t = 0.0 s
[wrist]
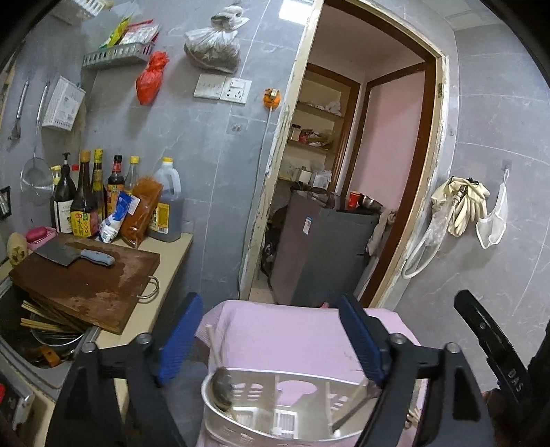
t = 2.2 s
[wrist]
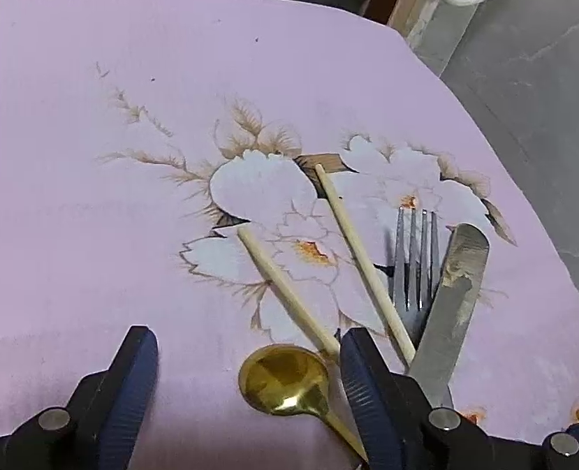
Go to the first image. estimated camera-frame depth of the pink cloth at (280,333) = 37 cm
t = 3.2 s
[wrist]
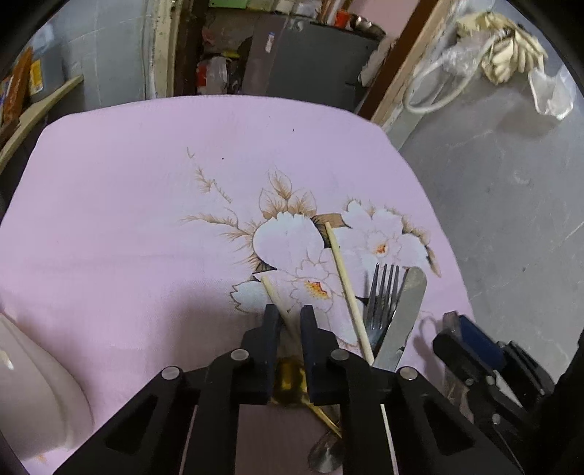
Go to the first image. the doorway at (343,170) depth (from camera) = 191 cm
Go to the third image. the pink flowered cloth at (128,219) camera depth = 12 cm
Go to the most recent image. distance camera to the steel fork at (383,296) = 15 cm
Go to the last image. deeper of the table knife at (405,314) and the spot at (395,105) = The spot at (395,105)
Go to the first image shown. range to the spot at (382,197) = 135 cm
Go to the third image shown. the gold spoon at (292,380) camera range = 11 cm
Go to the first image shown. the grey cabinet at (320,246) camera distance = 121 cm
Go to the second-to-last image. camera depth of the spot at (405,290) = 18 cm
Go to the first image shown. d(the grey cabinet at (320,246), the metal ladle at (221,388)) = 112 cm
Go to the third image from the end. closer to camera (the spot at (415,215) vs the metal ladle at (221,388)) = The metal ladle at (221,388)
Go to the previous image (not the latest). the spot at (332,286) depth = 17 cm
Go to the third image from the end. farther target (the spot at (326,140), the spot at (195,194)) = The spot at (326,140)
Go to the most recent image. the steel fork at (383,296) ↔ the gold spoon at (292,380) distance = 9 cm
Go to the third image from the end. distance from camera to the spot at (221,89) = 56 cm
